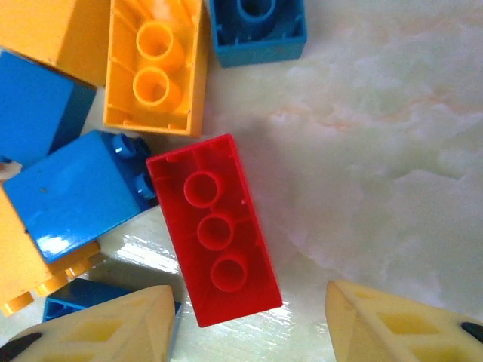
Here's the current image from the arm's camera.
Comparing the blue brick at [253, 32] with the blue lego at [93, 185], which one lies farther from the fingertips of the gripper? blue brick
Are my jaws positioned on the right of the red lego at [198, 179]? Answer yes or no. yes
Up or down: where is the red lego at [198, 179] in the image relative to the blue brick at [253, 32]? down
